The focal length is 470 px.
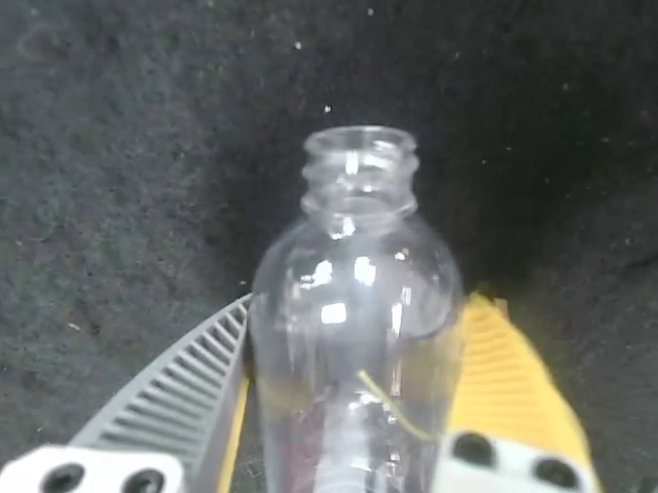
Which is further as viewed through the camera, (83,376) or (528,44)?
(83,376)

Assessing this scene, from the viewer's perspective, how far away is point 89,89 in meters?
0.10

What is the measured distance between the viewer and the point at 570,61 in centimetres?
9.4

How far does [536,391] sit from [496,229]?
3.7cm

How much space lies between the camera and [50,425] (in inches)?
5.42

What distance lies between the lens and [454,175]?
0.10m

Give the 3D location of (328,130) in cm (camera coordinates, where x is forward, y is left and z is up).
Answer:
(10.0, -0.2, 2.4)

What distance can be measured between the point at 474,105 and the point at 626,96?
0.101ft

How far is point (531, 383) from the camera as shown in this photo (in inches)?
3.62

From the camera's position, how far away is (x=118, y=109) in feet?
0.33

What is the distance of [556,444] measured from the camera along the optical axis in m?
0.08

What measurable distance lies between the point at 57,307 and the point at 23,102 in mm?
51

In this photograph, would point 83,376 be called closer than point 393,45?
No

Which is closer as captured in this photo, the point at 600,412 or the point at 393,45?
the point at 393,45

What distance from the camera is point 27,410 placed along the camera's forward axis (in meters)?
0.14

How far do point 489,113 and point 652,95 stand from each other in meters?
0.03

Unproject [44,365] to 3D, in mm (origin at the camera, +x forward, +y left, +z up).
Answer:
(128, 75, -34)
